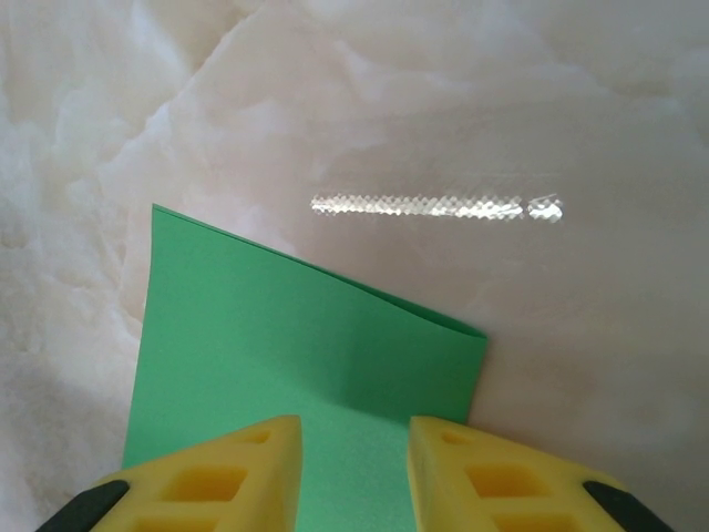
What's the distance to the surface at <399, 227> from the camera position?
Its depth is about 8.4 cm.
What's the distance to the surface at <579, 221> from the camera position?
Its depth is about 6.9 cm.
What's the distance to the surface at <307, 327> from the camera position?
Its depth is about 10.0 cm.
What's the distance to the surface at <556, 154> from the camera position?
Its depth is about 6.8 cm.
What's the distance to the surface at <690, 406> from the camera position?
Its depth is about 6.7 cm.
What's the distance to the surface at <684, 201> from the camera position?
Its depth is about 6.2 cm.
